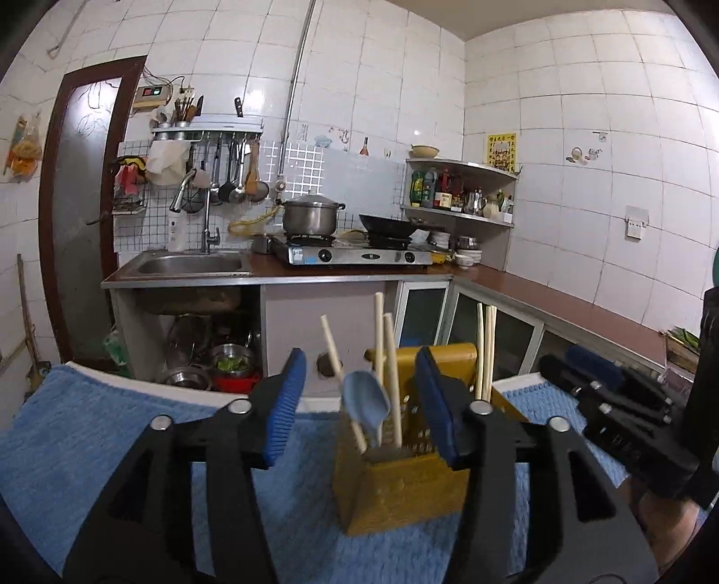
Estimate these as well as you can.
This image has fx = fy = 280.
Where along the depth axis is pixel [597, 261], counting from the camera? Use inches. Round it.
42
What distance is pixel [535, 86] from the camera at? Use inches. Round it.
47
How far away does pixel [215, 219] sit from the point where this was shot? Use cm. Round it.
124
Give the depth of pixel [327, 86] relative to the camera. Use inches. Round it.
52
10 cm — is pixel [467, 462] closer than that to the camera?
Yes
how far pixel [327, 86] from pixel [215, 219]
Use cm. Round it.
100
